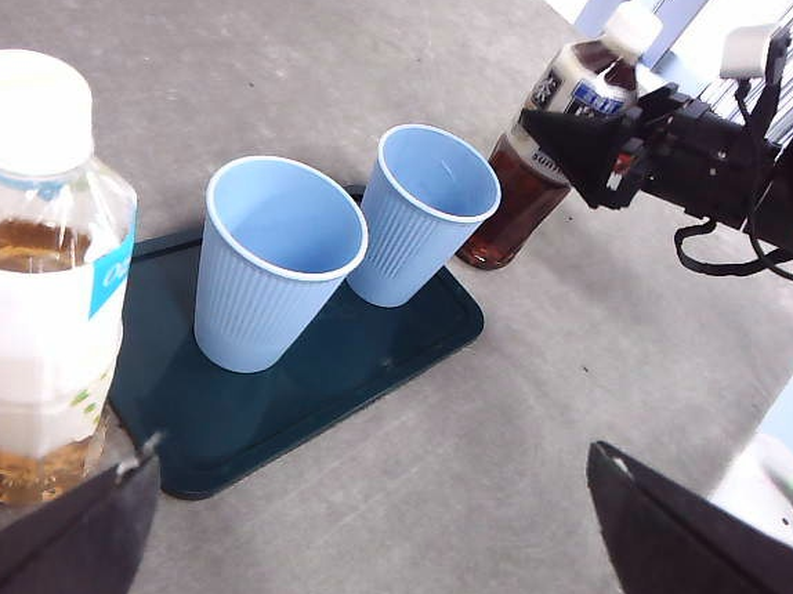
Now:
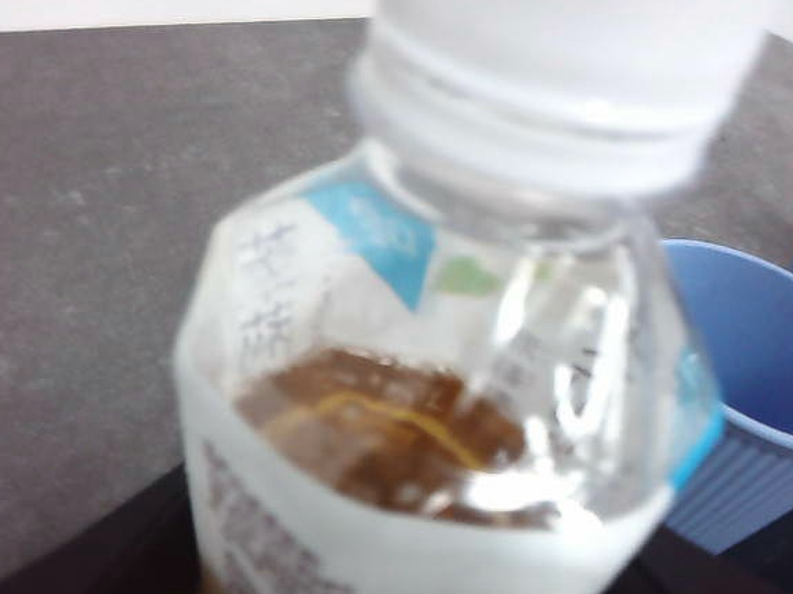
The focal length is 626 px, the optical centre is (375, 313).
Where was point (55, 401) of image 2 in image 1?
out of view
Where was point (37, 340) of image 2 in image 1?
out of view
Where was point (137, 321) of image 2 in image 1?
out of view
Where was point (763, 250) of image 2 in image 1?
hidden
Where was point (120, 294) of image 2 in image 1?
out of view
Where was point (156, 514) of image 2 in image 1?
on the gripper
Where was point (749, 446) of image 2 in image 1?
[265, 276]
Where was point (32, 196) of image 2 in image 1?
out of view
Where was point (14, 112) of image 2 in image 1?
out of view
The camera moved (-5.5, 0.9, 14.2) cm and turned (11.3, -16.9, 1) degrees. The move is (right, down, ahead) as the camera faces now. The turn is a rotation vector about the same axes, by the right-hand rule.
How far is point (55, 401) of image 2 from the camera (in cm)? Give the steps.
Same point in image 1: out of view, so can't triangulate
Depth ≈ 25.5 cm
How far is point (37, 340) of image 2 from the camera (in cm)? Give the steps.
Same point in image 1: out of view, so can't triangulate
Depth ≈ 27.6 cm
